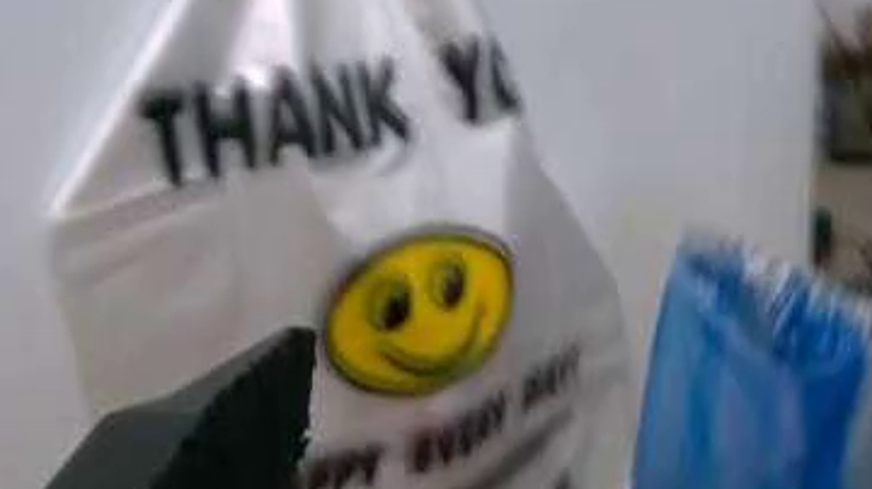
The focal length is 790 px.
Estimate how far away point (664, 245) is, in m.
0.630
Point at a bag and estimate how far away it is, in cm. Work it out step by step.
Pixel: (308, 158)
Edges: (72, 341), (570, 213)
Apparent span = sqrt((570 - 72)**2 + (341 - 213)**2) = 514 px
Physical span ~ 26.8 cm
Depth = focal length * physical span / apparent span = 790 * 26.8 / 514 = 41.2 cm
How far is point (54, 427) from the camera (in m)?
0.352
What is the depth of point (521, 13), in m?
0.498
